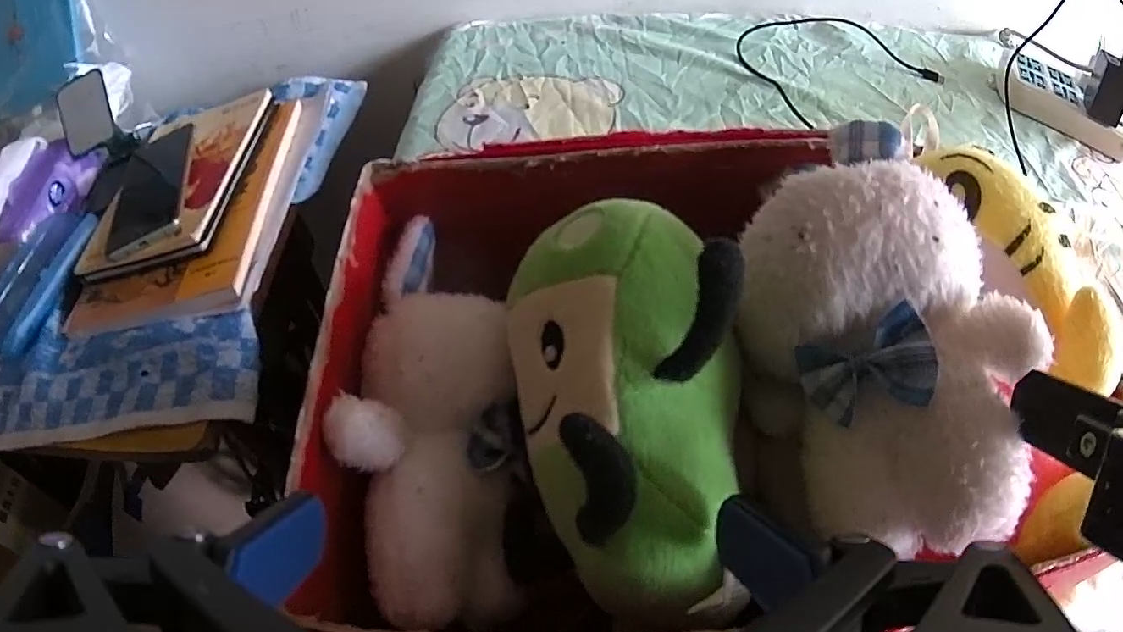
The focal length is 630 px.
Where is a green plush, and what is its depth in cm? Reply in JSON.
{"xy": [626, 366], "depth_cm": 16.2}
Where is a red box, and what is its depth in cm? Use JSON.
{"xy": [489, 205], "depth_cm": 26.2}
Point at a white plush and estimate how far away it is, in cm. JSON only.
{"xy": [843, 243], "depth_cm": 14.4}
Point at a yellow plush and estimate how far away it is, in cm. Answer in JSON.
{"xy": [1016, 224], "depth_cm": 15.9}
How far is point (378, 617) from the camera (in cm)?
19.2
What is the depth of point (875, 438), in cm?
14.6
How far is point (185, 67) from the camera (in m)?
0.627
